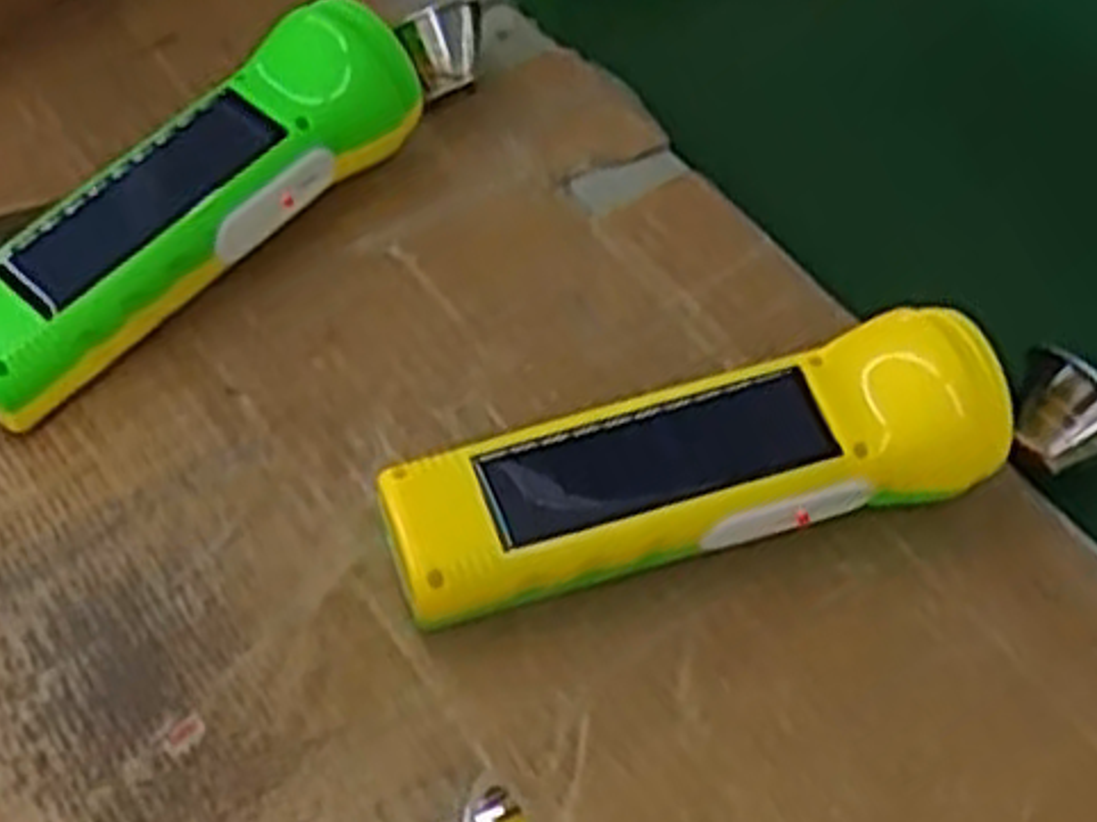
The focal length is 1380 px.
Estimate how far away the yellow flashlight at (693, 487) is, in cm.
37.0
